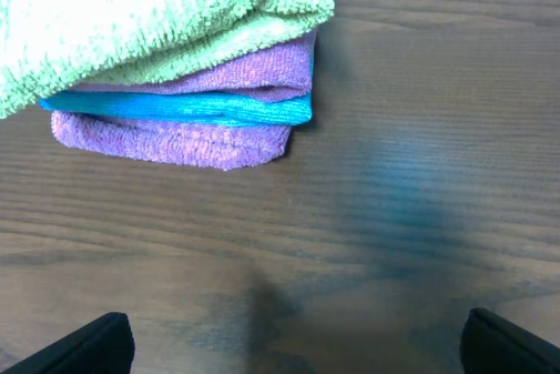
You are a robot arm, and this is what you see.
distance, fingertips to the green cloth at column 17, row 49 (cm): 15
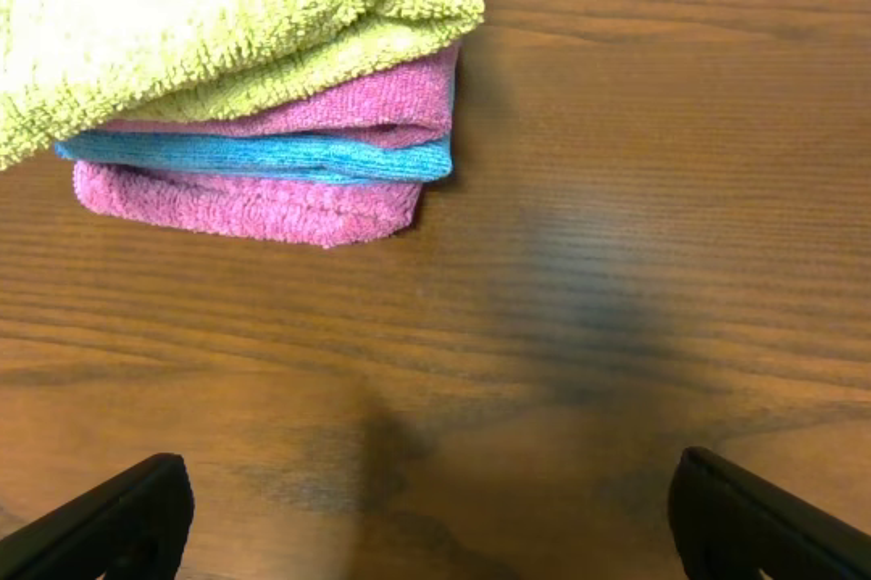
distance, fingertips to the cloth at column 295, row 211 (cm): 14
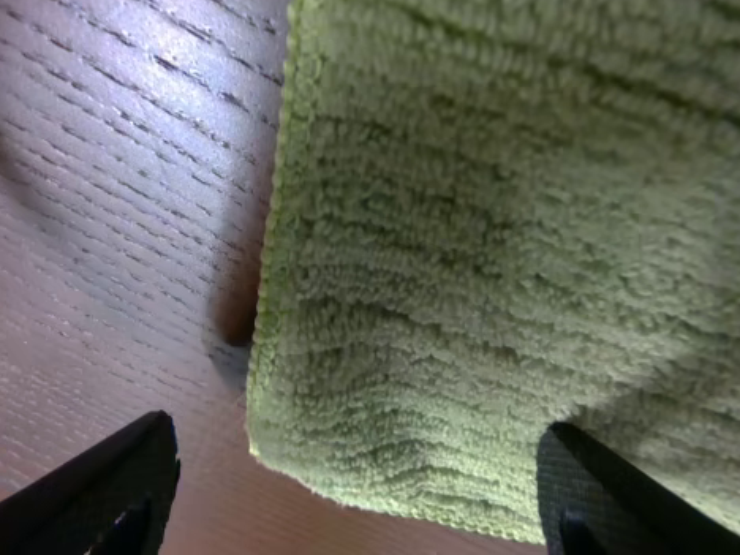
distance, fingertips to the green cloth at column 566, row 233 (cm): 6
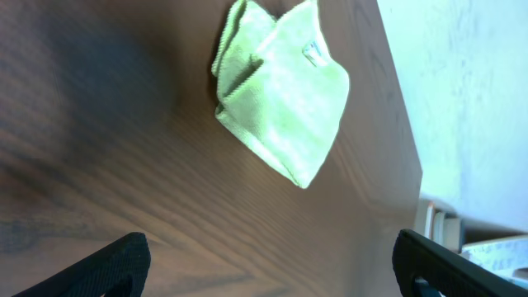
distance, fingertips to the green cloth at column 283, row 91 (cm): 15
